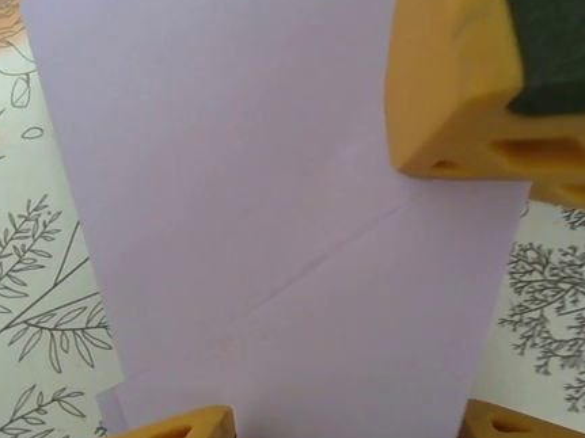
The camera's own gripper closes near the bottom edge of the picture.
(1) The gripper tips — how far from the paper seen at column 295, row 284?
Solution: 3 centimeters
